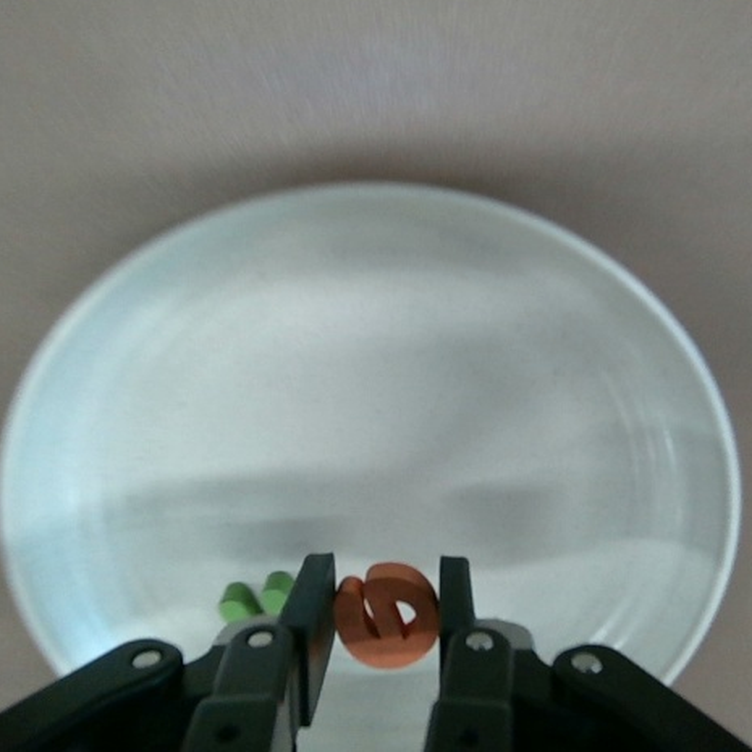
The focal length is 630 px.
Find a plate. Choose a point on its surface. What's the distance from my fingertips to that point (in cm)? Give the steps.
Where the fingertips would meet: at (389, 594), depth ≈ 16.4 cm
Plate: at (371, 372), depth ≈ 17.6 cm
Ahead = object depth - fingertip depth = 17.6 - 16.4 = 1.2 cm
Right of the fingertips ≈ -0.6 cm
Down from the fingertips ≈ -5.8 cm
Straight-line distance = √(ahead² + right² + down²) = √(1.2² + (-0.6)² + (-5.8)²) = 6.0 cm
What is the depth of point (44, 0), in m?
0.148
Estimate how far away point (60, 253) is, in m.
0.167
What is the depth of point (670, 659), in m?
0.188
